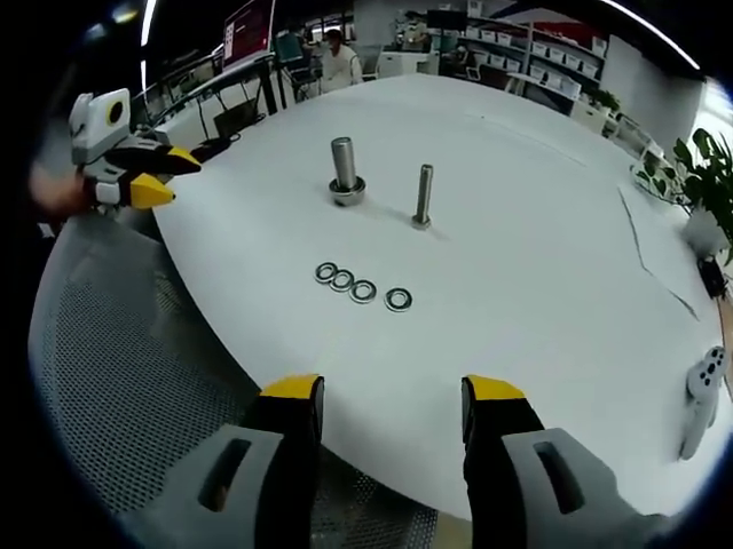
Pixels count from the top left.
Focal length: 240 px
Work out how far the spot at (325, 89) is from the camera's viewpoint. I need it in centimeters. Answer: 185.3 centimeters
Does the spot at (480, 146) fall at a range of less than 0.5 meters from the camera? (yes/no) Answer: Yes
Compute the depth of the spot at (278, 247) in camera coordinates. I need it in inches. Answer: 8.3 inches
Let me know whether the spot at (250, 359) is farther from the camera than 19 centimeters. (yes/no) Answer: No
